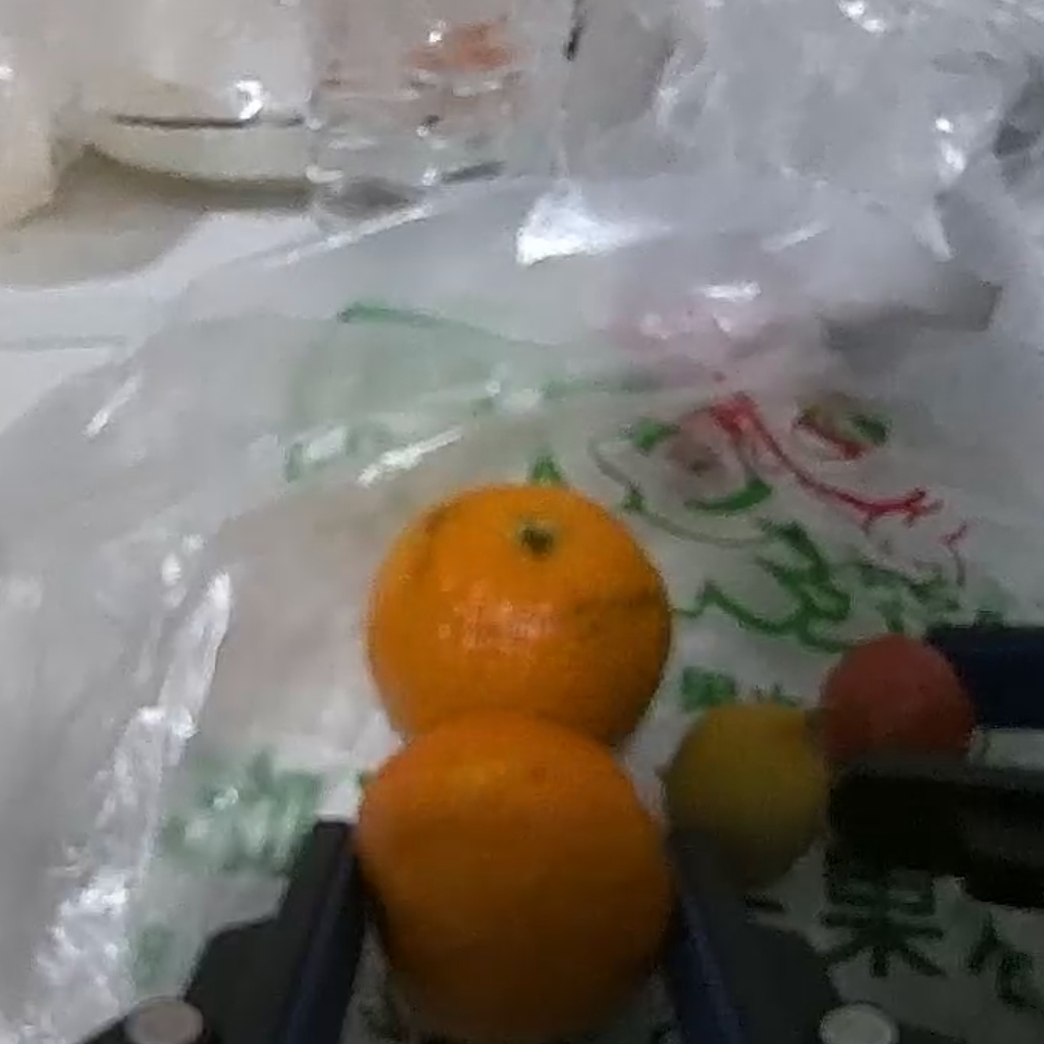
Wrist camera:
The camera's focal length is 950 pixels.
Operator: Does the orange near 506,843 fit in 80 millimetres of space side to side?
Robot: Yes.
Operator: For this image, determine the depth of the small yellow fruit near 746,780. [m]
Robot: Maybe 0.127 metres.
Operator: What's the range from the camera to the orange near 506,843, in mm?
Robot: Somewhere near 98 millimetres.
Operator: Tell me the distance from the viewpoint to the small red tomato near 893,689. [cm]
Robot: It's 13.6 centimetres away.
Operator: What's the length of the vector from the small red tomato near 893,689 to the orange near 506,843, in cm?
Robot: Around 7.1 centimetres, point to point.
